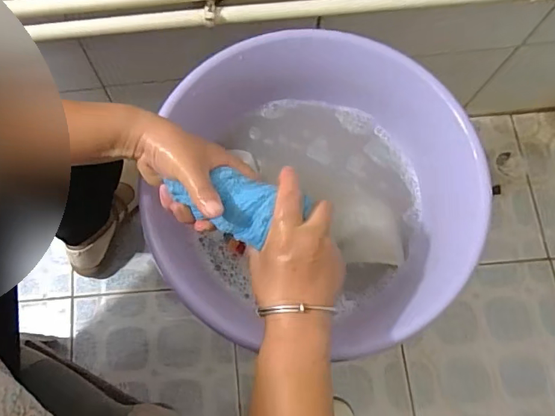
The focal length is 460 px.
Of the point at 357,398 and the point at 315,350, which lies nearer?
the point at 315,350

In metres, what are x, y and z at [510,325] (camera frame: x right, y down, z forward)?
(0.420, 0.215, 0.897)

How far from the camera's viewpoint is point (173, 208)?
0.426 m

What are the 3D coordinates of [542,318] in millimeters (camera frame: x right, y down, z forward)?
(483, 204, 912)

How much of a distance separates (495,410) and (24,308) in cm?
86.7

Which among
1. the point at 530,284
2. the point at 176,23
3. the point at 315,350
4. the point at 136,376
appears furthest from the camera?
the point at 530,284

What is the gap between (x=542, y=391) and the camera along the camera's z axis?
2.806 ft

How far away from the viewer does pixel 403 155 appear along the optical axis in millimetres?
613

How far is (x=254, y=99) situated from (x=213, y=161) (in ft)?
0.724

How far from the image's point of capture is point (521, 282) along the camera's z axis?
37.32 inches

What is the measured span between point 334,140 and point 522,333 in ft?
1.811

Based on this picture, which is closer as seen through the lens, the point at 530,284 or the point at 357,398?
the point at 357,398

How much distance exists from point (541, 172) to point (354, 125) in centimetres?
56.0

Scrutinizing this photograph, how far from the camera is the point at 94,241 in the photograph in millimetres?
771

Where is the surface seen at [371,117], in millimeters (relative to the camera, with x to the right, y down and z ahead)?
(122, -120, 634)

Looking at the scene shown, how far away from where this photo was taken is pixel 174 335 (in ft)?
2.727

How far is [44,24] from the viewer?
1.811 feet

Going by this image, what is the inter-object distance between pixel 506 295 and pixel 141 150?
0.790m

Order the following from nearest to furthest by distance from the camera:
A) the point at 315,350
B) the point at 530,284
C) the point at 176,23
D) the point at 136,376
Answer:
the point at 315,350 < the point at 176,23 < the point at 136,376 < the point at 530,284

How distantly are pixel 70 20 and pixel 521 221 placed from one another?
861 mm

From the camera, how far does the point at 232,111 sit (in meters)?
0.621

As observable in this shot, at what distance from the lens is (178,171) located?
39.7 cm

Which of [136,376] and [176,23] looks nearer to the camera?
[176,23]
